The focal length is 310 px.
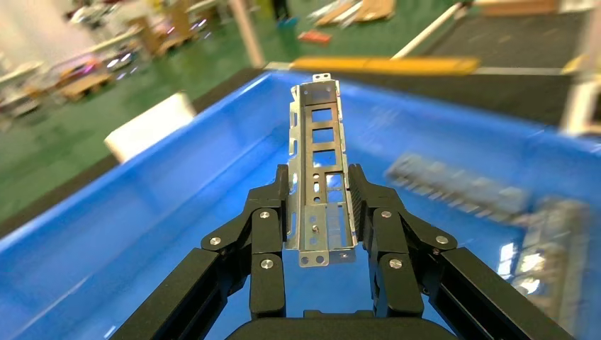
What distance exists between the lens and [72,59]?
414.9cm

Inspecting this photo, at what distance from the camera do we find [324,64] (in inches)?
26.85

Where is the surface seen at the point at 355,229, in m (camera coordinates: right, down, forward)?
(0.024, 0.025, 0.139)

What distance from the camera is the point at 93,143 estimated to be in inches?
116.83

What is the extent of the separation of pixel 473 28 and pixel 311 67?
0.853 metres

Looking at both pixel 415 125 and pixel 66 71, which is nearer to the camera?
pixel 415 125

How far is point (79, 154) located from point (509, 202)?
343.6cm

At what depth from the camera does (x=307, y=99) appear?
0.624 feet

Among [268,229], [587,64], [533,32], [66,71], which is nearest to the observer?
[268,229]

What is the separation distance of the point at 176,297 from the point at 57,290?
25.3 centimetres

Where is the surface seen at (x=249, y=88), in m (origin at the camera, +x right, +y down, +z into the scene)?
(-0.060, -0.099, 0.356)

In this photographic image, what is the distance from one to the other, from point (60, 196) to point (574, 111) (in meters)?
0.649

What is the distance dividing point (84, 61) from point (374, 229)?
17.470 feet

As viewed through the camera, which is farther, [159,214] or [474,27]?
[474,27]

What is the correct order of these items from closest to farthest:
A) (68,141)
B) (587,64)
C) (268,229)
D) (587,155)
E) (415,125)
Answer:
(268,229) < (587,155) < (415,125) < (587,64) < (68,141)

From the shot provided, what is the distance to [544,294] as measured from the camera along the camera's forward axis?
0.683 ft

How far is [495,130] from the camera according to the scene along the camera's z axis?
0.252 m

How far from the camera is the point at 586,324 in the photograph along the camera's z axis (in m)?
0.186

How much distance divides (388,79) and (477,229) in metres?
0.337

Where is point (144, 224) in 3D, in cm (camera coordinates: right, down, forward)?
(-15.3, 5.0, 30.1)

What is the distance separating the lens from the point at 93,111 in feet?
11.283

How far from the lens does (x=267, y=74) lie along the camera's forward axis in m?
0.374

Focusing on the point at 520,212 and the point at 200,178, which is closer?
the point at 520,212
